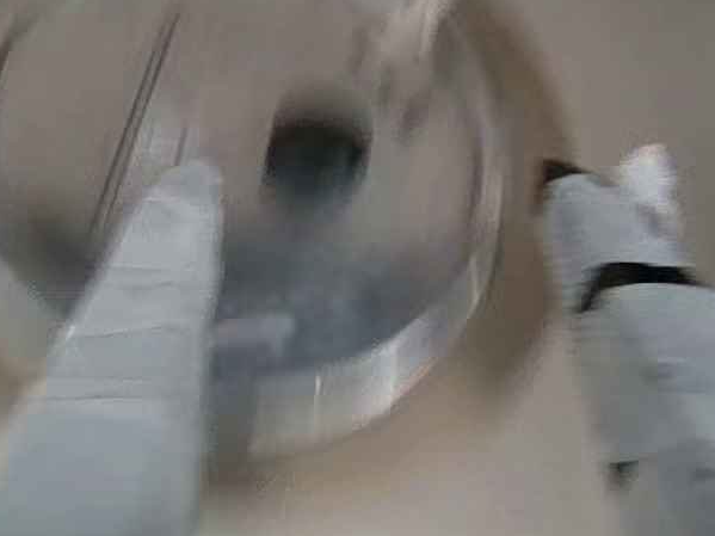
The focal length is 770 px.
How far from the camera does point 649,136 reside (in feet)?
1.257

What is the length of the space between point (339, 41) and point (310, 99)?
3.7 centimetres

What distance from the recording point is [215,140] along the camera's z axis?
0.336m

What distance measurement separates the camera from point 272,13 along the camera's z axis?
36.2 centimetres

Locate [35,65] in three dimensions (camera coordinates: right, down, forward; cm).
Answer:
(-14.4, -9.1, 33.0)

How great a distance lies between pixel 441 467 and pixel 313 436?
0.170ft

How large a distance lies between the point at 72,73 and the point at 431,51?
17.1 cm

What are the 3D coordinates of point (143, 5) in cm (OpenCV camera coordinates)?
(-10.1, -12.4, 35.0)

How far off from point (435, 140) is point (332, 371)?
0.398 ft

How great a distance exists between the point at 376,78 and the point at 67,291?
0.171 m

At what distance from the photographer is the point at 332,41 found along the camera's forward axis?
364 millimetres

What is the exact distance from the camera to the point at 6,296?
0.974 feet

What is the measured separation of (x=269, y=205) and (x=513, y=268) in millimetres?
111

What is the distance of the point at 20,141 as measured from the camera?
318 millimetres

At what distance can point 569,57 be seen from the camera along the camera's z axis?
39.2cm

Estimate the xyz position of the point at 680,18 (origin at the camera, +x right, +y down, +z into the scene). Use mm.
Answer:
(174, -135, 412)

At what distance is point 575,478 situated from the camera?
1.039 ft

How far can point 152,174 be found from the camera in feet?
1.071
